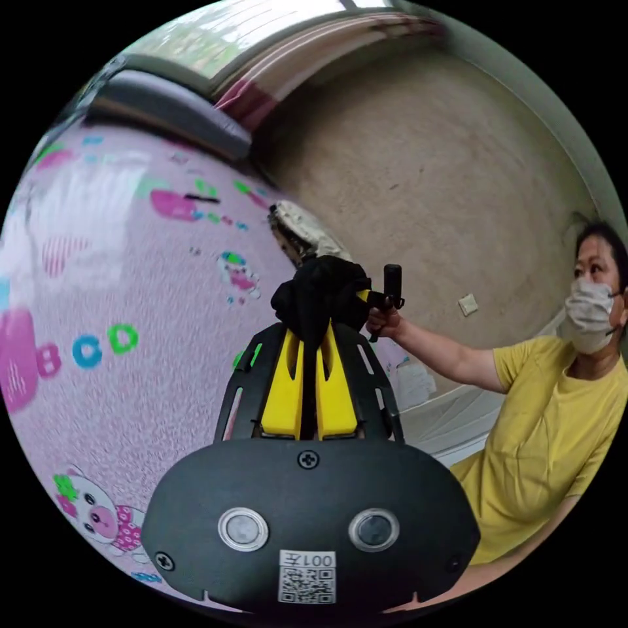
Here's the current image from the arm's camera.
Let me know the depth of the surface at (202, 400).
21.8 cm.
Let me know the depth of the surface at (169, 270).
26.5 cm.
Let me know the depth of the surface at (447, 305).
90.2 cm.
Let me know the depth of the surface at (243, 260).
45.6 cm.
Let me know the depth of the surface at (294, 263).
69.4 cm.
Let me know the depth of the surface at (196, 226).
36.8 cm.
